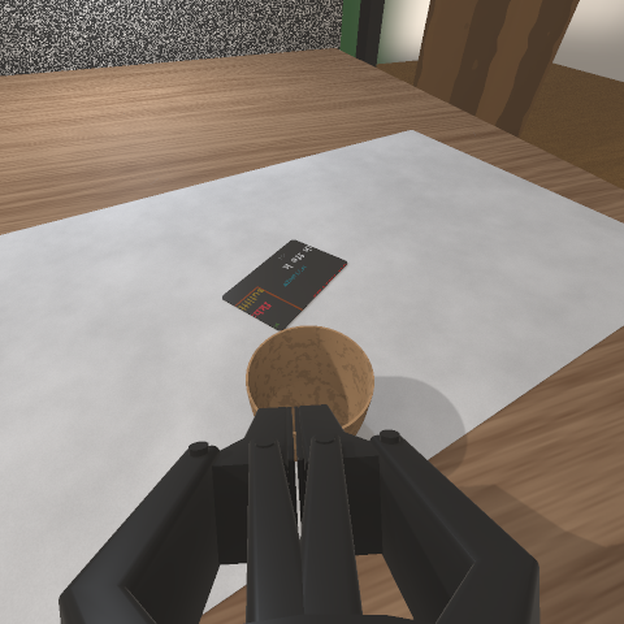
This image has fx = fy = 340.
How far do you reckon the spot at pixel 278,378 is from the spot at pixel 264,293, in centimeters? 7.8
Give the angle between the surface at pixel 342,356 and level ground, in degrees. 87
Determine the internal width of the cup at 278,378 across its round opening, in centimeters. 5.2
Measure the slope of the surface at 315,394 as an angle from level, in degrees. 0
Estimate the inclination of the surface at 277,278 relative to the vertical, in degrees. 90
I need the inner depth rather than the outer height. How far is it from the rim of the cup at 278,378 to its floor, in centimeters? 4.1
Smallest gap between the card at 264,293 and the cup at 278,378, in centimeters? 3.9
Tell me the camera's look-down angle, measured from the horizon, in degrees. 47
